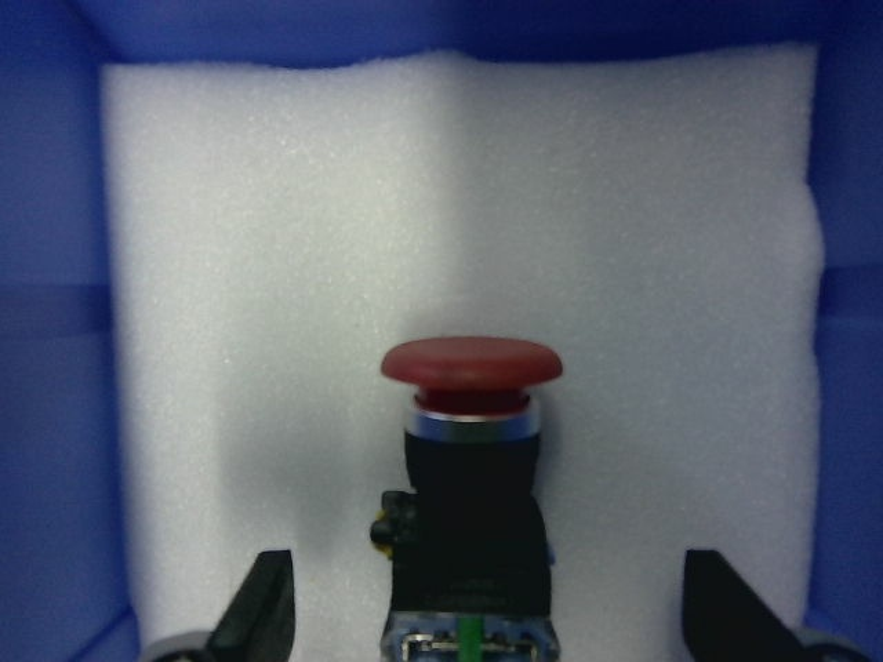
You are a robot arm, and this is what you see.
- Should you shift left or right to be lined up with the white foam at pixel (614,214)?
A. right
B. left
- A
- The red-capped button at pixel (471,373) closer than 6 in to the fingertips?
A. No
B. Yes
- B
